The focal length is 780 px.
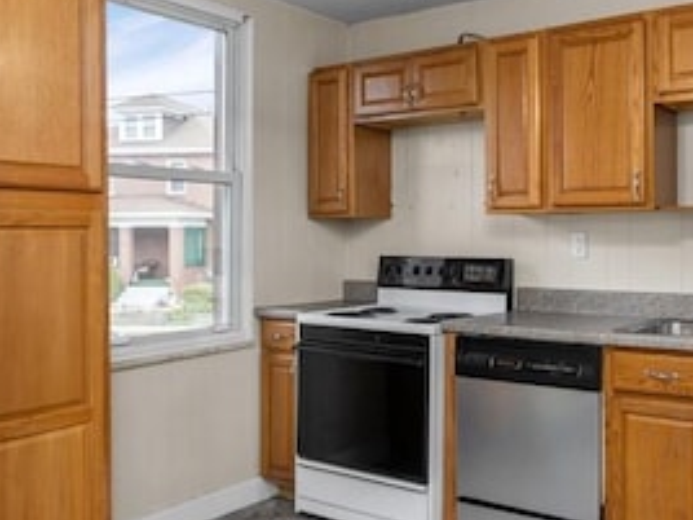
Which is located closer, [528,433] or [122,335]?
[528,433]

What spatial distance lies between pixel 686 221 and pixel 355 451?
1.73 metres

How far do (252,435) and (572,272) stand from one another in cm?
176

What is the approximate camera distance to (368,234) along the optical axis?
14.2ft

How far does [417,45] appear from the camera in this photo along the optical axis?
410 cm

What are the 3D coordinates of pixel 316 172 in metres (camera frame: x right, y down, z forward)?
(-0.13, -0.46, 4.18)

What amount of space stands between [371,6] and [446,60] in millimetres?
700

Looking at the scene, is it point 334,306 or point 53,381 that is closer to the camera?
point 53,381

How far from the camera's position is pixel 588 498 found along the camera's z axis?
109 inches

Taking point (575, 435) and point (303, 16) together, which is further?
point (303, 16)

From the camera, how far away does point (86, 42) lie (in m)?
2.61

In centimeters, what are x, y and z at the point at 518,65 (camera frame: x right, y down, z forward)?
(75, -84, 329)

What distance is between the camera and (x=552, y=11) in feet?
11.7

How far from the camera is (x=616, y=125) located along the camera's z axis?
300cm

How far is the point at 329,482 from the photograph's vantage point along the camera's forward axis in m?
3.57

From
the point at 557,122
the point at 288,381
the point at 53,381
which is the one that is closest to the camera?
the point at 53,381

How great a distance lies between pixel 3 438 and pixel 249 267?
166 cm

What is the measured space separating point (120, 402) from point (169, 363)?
0.26 meters

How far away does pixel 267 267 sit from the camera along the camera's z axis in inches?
159

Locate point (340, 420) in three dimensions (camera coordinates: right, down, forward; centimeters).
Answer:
(-1, 71, 352)

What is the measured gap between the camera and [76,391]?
2.59 meters

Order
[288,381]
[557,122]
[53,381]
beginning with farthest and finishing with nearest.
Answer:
1. [288,381]
2. [557,122]
3. [53,381]

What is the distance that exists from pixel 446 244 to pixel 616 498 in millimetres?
1639
